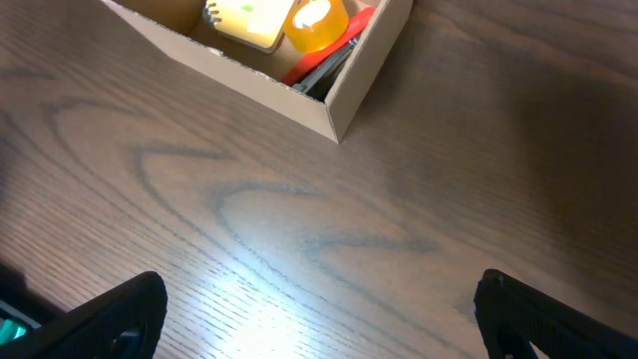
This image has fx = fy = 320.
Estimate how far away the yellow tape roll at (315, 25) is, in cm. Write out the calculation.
True span ≈ 5.2 cm
Edge pixels: (284, 26), (346, 26)
Apparent span = 346 - 284 = 62 px
Depth = focal length × true span / apparent span = 320 × 5.2 / 62 = 26.8 cm
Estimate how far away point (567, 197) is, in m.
0.259
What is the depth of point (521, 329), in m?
0.071
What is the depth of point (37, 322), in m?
0.292
